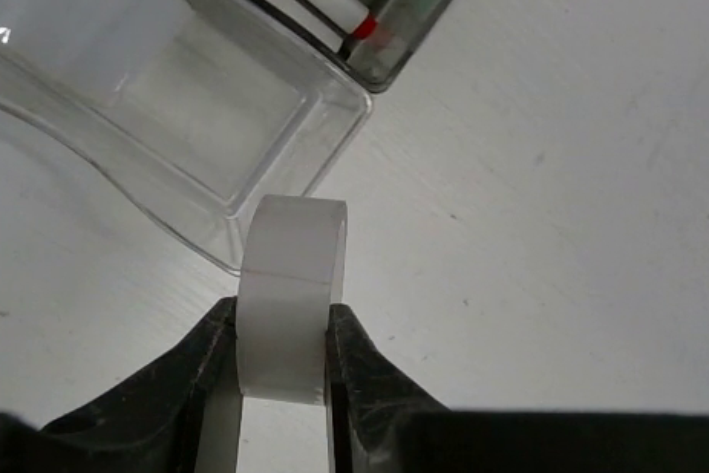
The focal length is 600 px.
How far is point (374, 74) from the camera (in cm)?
21.6
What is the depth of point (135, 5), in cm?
17.5
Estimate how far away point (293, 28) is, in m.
0.199
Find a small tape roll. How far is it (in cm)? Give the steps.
Pixel: (291, 283)
Edges: (277, 398), (302, 197)
Span in the image = sqrt((302 - 277)^2 + (398 - 197)^2) = 203 px
Actual span: about 4.9 cm
Distance from the camera = focal length * actual span / span in the image = 600 * 4.9 / 203 = 14.5 cm
